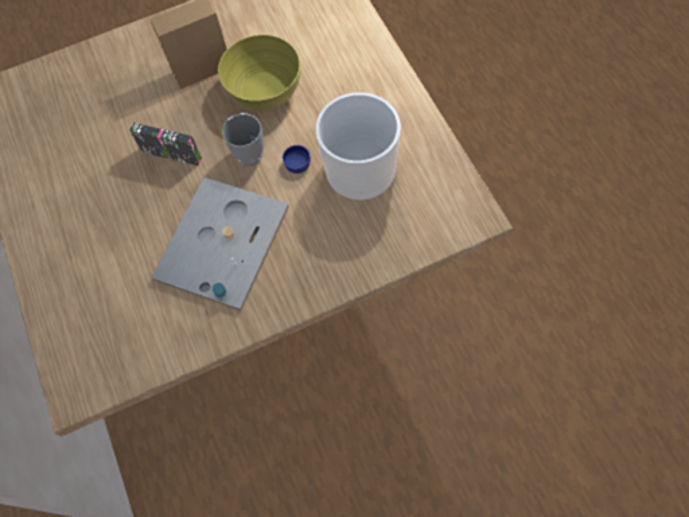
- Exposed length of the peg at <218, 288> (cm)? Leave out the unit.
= 1.6
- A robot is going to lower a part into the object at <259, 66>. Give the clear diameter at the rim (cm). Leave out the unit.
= 14.4
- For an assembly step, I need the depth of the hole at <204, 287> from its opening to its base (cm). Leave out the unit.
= 1.2
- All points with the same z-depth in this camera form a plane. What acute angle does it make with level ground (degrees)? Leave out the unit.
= 24
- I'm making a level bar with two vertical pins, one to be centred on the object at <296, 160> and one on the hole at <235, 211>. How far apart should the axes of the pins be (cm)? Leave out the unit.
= 14.4
